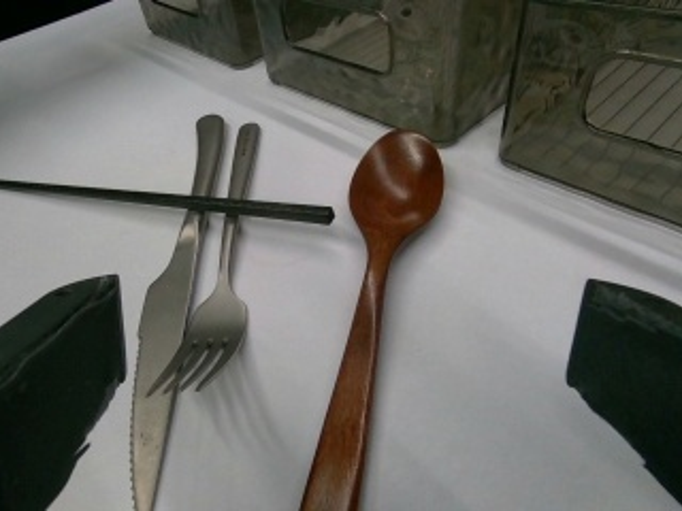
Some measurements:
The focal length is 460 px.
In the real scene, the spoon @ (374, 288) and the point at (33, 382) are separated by 12.4 cm, point to point.
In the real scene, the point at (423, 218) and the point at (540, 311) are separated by 5.7 cm, point to point.
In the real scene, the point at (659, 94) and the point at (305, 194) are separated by 19.2 cm, point to point.
